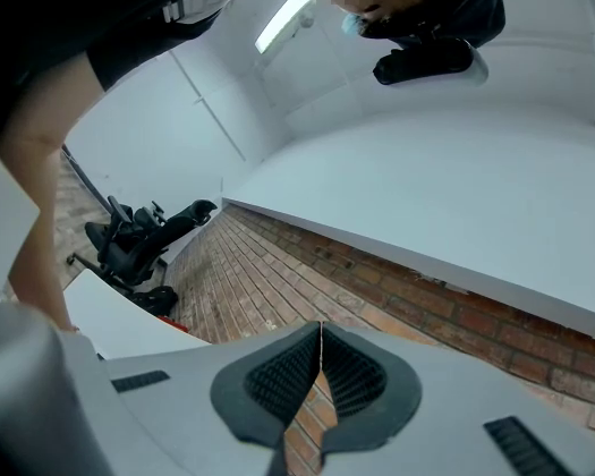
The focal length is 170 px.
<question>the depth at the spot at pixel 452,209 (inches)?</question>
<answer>~14.8 in</answer>
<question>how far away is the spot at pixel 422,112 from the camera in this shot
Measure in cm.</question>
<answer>~98.1 cm</answer>
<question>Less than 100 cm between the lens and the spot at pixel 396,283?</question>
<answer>yes</answer>
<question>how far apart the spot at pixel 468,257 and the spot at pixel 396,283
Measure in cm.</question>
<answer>~24.2 cm</answer>
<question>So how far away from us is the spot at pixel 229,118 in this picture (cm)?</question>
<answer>~238.4 cm</answer>
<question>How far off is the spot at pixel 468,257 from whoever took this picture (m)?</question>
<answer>~0.278 m</answer>
